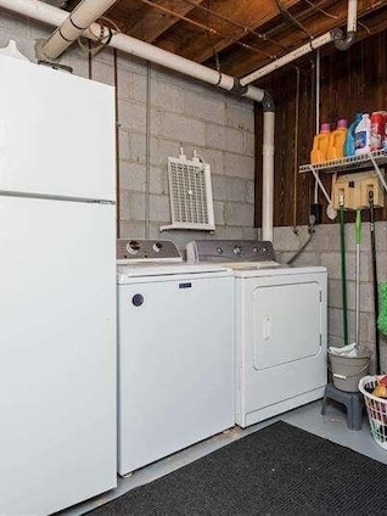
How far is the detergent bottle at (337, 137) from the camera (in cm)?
266.0
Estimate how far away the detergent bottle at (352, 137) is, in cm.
256.4
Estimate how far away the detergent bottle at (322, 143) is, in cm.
274.8
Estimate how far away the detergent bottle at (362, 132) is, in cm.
248.4
